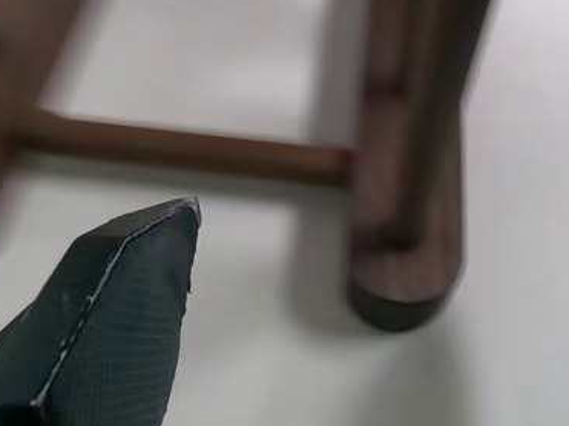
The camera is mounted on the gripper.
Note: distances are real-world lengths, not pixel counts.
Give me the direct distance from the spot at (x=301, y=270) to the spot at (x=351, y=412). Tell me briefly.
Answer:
~31 millimetres
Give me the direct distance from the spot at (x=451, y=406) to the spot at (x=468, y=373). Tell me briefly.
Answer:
~8 millimetres
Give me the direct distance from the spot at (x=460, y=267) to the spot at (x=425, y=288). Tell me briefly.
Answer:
~9 millimetres
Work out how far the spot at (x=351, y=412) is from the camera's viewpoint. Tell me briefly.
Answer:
Approximately 119 millimetres.
